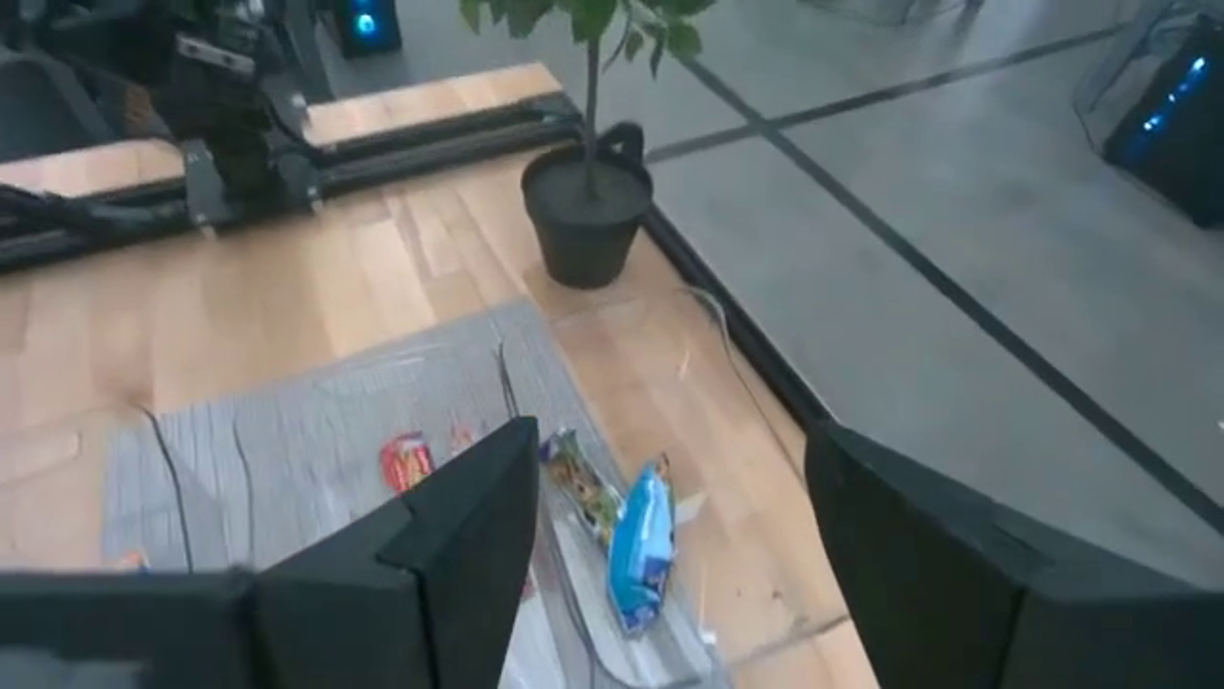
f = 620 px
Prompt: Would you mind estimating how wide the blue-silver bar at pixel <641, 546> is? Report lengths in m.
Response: About 0.046 m.

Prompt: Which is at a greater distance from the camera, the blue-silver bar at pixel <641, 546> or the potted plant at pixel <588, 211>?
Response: The potted plant.

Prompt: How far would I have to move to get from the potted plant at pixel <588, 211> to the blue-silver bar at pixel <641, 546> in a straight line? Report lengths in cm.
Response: About 29.6 cm.

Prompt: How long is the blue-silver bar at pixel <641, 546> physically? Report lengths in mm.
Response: About 109 mm.

